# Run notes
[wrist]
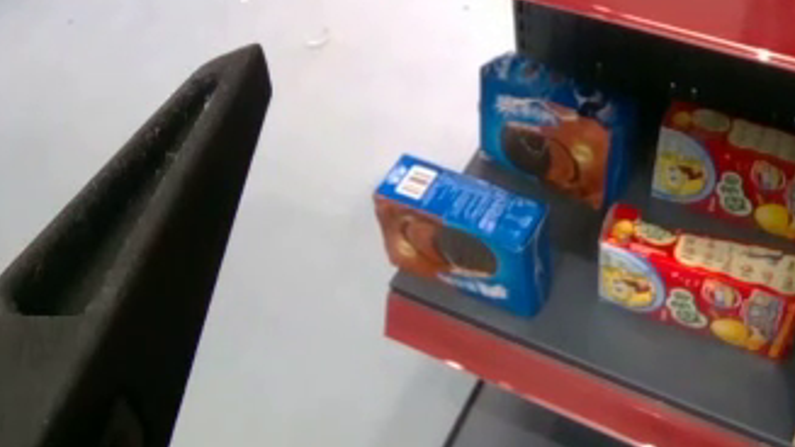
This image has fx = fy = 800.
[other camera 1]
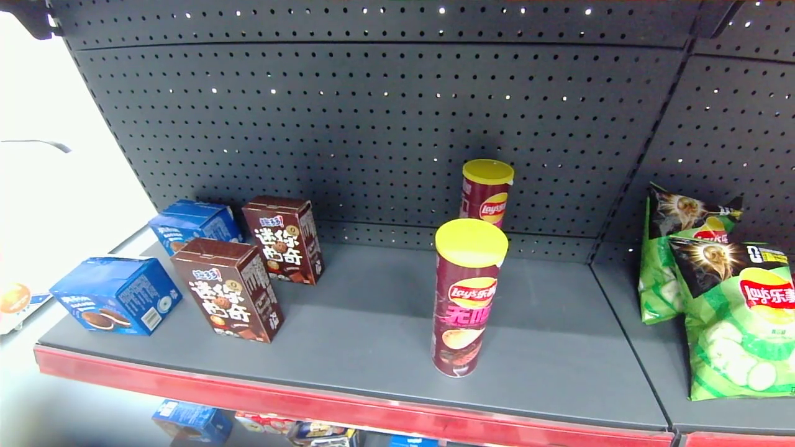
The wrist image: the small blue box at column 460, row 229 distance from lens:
58.7 cm.
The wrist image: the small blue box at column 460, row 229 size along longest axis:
13.8 cm.
